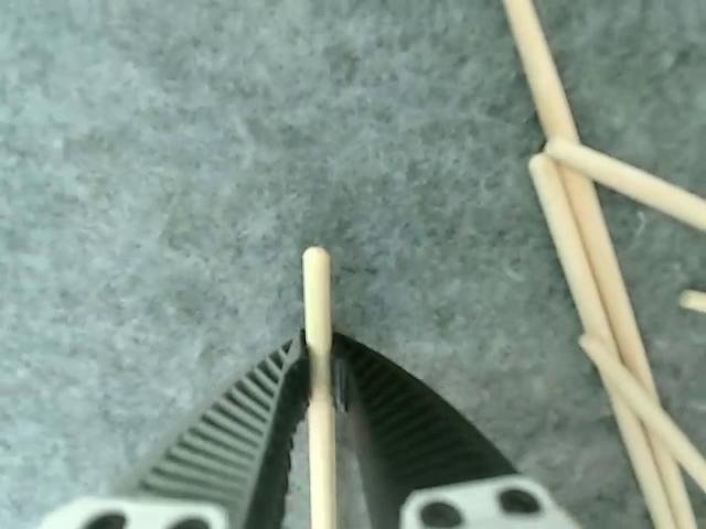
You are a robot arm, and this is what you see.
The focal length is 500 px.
Question: Which of point (270, 475) or point (140, 249) is the shorter distance from the camera?
Answer: point (270, 475)

Question: Find the depth of point (280, 274).
Answer: 119 mm

Question: depth of point (567, 311)
Answer: 125 mm

Question: distance camera point (65, 486)
Answer: 141 mm

Question: Let me know the depth of point (626, 258).
Answer: 120 mm

Question: For this image, determine the depth of point (318, 115).
Answer: 106 mm

